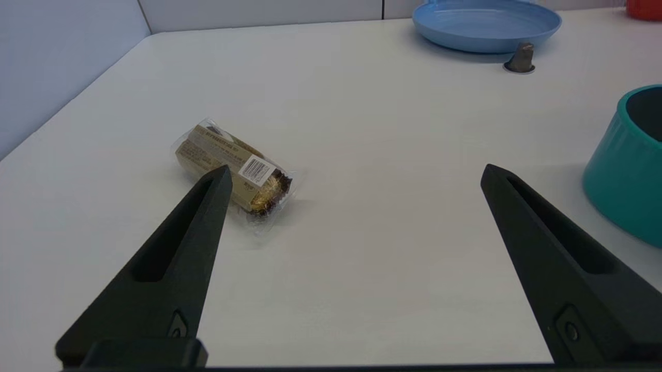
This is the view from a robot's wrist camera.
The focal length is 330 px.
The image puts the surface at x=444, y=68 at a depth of 41.1 cm.
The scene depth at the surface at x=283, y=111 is 35.4 cm.
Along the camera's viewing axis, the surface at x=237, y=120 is 34.6 cm out.
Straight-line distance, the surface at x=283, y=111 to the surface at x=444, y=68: 20.9 cm.
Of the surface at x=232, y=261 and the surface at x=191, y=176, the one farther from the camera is the surface at x=191, y=176.
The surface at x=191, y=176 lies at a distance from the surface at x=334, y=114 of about 15.1 cm.
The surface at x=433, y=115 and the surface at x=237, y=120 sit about 19.9 cm from each other.
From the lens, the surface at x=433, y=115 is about 33.2 cm away.
